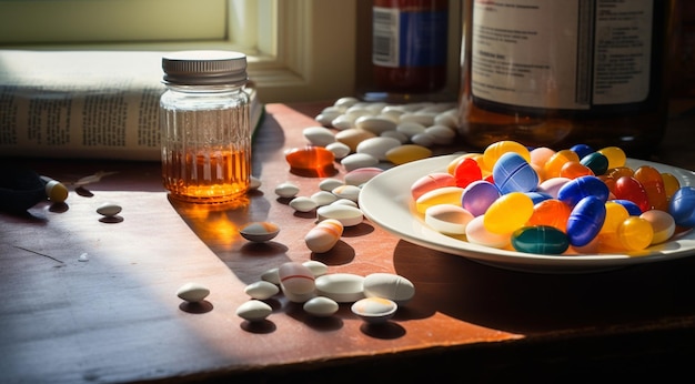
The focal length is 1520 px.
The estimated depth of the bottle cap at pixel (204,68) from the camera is 635 millimetres.
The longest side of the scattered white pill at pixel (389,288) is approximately 18 millimetres.
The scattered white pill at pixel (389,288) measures 9 millimetres across.
